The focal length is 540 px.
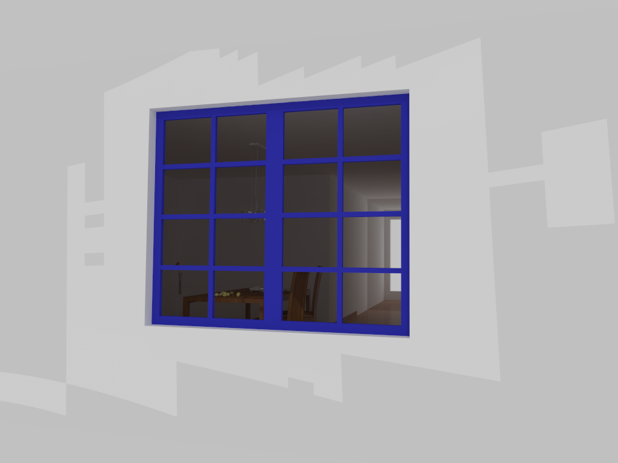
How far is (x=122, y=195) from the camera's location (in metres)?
3.57

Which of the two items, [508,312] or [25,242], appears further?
[25,242]

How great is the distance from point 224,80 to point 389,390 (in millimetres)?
2150

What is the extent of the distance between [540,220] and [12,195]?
3.48 meters

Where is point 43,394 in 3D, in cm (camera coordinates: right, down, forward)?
(-182, 112, 366)

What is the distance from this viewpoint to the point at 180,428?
11.1ft

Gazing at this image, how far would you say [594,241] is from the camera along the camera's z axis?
2.79m

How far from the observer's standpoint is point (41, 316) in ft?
12.1

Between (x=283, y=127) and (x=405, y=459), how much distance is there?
2.09 metres

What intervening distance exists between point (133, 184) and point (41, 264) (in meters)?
0.89

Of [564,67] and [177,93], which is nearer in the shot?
[564,67]

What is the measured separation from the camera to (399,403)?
3.02 metres

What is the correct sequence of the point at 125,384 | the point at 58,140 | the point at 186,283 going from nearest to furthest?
1. the point at 125,384
2. the point at 58,140
3. the point at 186,283

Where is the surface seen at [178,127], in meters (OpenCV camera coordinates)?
(-1.35, -1.08, 5.54)

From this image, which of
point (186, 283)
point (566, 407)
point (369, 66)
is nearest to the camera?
point (566, 407)

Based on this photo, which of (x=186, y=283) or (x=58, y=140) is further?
(x=186, y=283)

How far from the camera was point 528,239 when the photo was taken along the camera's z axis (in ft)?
9.45

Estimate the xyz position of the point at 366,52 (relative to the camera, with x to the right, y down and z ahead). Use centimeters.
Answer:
(34, -106, 317)

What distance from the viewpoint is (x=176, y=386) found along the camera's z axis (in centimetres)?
339

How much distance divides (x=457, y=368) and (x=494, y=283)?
51cm

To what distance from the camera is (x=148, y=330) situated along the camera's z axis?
11.4 ft

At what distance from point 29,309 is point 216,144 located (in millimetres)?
1751

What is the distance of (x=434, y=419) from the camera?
2966 mm
